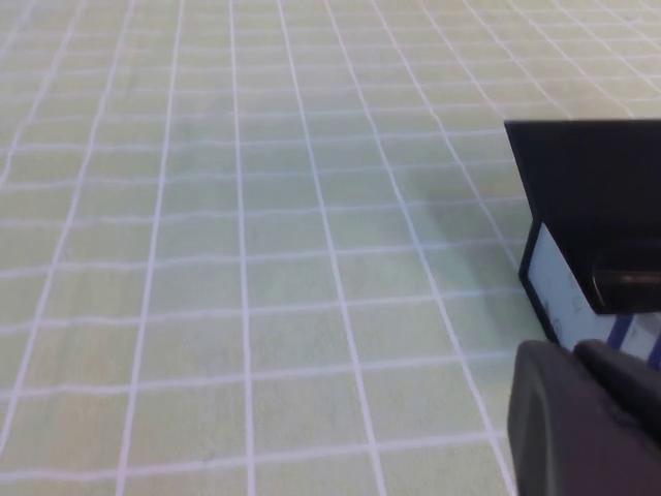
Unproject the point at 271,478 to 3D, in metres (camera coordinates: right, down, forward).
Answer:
(-0.022, 0.090, 0.252)

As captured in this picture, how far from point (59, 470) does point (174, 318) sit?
0.09 m

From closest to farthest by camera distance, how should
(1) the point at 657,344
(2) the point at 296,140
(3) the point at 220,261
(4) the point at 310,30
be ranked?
(1) the point at 657,344 → (3) the point at 220,261 → (2) the point at 296,140 → (4) the point at 310,30

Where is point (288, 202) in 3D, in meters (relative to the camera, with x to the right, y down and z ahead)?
(-0.024, -0.035, 0.394)

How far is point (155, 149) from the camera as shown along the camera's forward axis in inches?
17.14

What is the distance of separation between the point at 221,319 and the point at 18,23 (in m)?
0.45

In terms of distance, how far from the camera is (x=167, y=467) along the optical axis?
0.837ft

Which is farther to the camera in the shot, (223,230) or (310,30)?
(310,30)

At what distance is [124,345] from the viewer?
11.90 inches

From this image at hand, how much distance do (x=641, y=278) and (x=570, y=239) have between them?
0.04m

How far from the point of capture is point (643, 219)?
298mm

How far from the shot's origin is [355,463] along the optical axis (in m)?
0.26

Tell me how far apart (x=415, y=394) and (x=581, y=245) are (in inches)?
4.15

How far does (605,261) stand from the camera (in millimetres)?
294

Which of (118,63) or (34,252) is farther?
(118,63)

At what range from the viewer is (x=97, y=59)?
540mm

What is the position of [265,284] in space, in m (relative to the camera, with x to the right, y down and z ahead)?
(-0.033, 0.015, 0.337)

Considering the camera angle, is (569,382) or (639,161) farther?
(639,161)

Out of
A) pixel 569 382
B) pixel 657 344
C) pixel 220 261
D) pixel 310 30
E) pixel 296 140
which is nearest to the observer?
pixel 569 382

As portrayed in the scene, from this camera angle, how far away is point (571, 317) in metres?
0.29

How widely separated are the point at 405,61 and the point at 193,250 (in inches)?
11.80

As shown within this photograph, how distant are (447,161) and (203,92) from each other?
0.672 feet

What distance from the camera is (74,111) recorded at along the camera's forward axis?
472 mm
